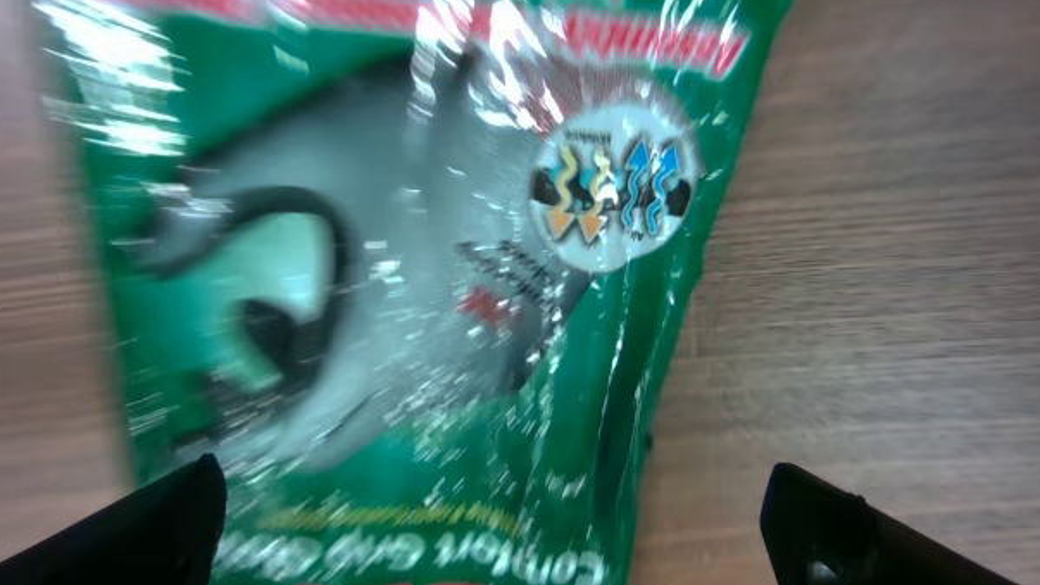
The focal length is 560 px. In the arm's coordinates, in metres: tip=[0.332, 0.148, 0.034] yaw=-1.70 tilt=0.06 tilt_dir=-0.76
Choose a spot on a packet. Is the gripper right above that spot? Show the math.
Packet: pixel (404, 159)
Spot straight below the gripper: (487, 369)
Gap right in the image ≈ -0.016 m
Gap up in the image ≈ 0.049 m
Image right, in the arm's axes = (cos(yaw), sin(yaw)) = (cos(-1.70), sin(-1.70)) = (-0.129, -0.992)
Image up, in the arm's axes = (-sin(yaw), cos(yaw)) = (0.992, -0.129)
Move = gap right · image right + gap up · image up = -0.016 · (-0.129, -0.992) + 0.049 · (0.992, -0.129) = (0.051, 0.010) m
Goal = tip + move = (0.332, 0.148) + (0.051, 0.010) = (0.383, 0.158) m
Distance to move = √(0.051² + 0.010²) = 0.052 m
Lined up (within 0.02 m)? 0.052 ≥ 0.02, so no
